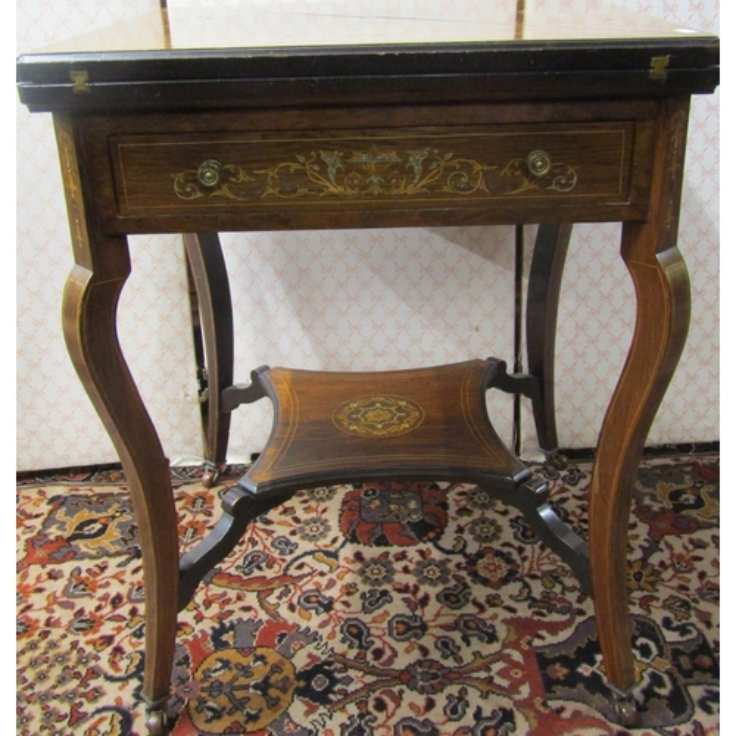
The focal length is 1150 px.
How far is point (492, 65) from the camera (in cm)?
100.2
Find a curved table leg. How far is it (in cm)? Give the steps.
Position in the image: (639, 396)
Opposite edges: (626, 714), (679, 100)
Apparent span = sqrt((679 - 626)^2 + (714 - 100)^2) = 616 px
Actual span: about 60.0 cm
Distance = focal length * actual span / apparent span = 1150 * 60.0 / 616 = 112.0 cm
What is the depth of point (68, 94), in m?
1.011
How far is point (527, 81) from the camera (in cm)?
101.1
